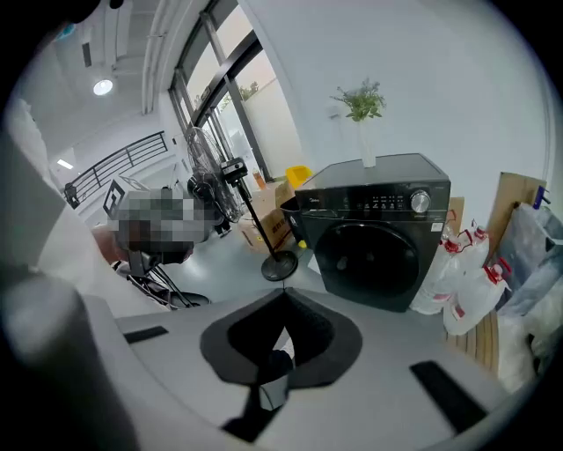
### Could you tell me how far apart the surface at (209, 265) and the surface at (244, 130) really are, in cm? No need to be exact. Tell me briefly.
Taking depth into account, the surface at (209, 265) and the surface at (244, 130) are 222 centimeters apart.

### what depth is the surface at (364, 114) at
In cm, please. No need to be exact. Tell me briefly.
Seen from the camera, the surface at (364, 114) lies at a depth of 41 centimeters.

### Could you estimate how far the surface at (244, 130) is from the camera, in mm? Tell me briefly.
Measured from the camera, the surface at (244, 130) is 1805 millimeters away.

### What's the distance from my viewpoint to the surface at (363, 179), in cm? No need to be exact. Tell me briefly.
Looking through the camera, the surface at (363, 179) is about 42 centimeters away.

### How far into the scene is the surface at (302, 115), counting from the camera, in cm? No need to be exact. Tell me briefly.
The distance between the lens and the surface at (302, 115) is 99 centimeters.

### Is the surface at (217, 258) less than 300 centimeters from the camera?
yep

